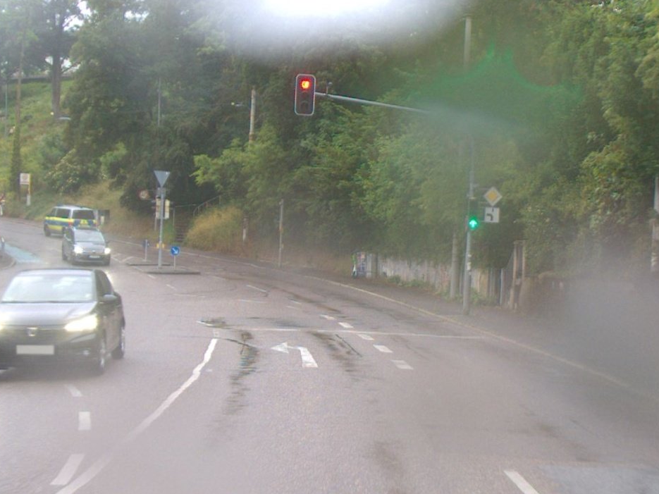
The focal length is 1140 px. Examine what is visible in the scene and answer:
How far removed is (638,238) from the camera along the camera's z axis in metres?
25.1

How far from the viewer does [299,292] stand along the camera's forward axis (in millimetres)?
45039

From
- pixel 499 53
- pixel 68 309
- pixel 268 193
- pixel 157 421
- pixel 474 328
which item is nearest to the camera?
pixel 157 421

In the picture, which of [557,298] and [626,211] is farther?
[557,298]

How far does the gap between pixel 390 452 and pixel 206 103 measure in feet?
223

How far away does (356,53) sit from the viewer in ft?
175

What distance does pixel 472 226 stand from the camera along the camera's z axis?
106 ft

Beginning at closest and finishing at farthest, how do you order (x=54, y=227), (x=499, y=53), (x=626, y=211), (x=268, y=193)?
1. (x=626, y=211)
2. (x=499, y=53)
3. (x=268, y=193)
4. (x=54, y=227)

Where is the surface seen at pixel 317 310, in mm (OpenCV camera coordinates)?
(-372, 1913, 36081)

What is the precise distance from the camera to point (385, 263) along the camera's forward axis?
50.0 meters

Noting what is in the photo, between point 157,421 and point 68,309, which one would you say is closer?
point 157,421

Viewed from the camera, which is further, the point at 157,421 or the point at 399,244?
the point at 399,244

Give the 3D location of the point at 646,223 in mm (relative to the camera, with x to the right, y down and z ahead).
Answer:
(6914, -502, 24580)

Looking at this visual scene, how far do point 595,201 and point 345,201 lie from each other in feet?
73.1

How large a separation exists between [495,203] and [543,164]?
2.23m

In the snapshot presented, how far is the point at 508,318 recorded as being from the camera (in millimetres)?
33367

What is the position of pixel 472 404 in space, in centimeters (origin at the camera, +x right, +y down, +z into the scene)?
(186, 194, 1466)

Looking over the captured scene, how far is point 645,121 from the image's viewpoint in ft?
69.9

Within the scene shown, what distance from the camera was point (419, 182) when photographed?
42.0 m

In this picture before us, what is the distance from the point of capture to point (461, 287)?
39.7m

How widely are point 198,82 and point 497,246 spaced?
46.3 metres

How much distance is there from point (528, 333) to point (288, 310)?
376 inches

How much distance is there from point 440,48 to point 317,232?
11831mm
